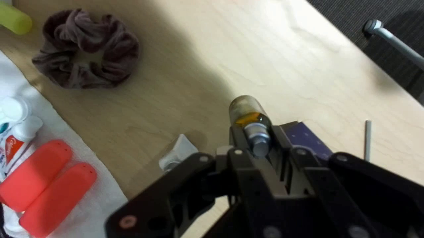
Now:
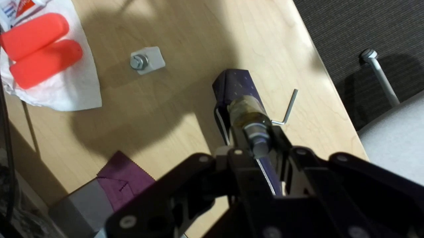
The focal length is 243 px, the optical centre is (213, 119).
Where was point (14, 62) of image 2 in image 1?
[22, 212]
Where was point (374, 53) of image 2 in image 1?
[377, 22]
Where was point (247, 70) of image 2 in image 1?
[301, 122]
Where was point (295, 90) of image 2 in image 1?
[367, 122]
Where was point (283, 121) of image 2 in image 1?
hidden
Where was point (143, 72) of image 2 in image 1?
hidden
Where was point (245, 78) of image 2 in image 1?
[307, 136]
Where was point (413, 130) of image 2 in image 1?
out of view
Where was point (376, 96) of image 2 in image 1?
[397, 63]
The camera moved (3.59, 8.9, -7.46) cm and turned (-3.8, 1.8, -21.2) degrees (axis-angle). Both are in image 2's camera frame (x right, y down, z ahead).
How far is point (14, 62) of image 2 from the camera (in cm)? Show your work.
In image 1: (22, 212)
Lens distortion: small
Without the rotation = (22, 212) rotated by (3.8, -1.8, 21.2) degrees = (-6, 120)
Shift in y = 120 − 62 = 58 px
Pixels from centre = 120 − 119 = 1 px
Depth = (focal length × move down − pixels from centre × move ahead) ÷ shift = (243 × 8.9 − 1 × (-7.46)) ÷ 58 = (2162.7 − (-7.46)) ÷ 58 = 2170.16 ÷ 58 = 37.4 cm
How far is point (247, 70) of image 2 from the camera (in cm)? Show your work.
In image 1: (301, 122)
Lens distortion: small
Without the rotation = (301, 122) rotated by (3.8, -1.8, 21.2) degrees = (288, 136)
Shift in y = 136 − 70 = 66 px
Pixels from centre = 136 − 119 = 17 px
Depth = (focal length × move down − pixels from centre × move ahead) ÷ shift = (243 × 8.9 − 17 × (-7.46)) ÷ 66 = (2162.7 − (-126.82)) ÷ 66 = 2289.52 ÷ 66 = 34.7 cm
